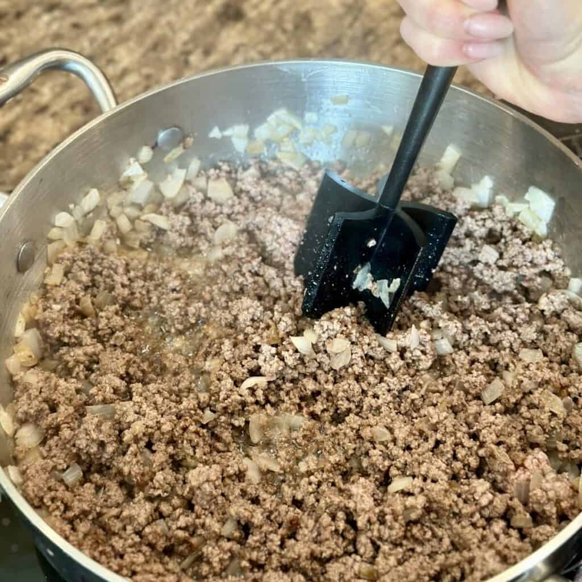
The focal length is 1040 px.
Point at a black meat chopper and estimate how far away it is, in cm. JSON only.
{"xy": [376, 228], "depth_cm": 45.3}
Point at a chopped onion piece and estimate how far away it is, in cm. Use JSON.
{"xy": [540, 203], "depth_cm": 49.4}
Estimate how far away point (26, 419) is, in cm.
42.8
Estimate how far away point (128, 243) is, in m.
0.506
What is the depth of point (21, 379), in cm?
44.2
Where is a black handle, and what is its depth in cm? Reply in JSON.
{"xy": [416, 130], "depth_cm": 41.8}
